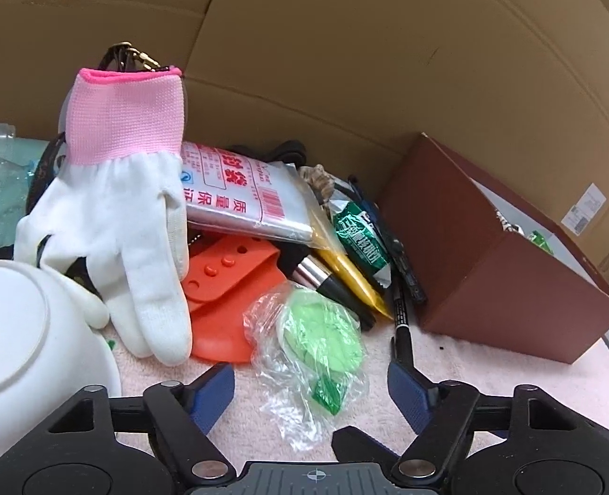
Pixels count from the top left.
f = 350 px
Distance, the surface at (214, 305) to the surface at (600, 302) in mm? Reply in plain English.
Just about 361 mm.

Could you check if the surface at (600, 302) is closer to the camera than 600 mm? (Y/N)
Y

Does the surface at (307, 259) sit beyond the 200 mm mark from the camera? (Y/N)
Y

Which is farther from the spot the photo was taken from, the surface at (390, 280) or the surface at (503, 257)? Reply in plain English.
That's the surface at (390, 280).

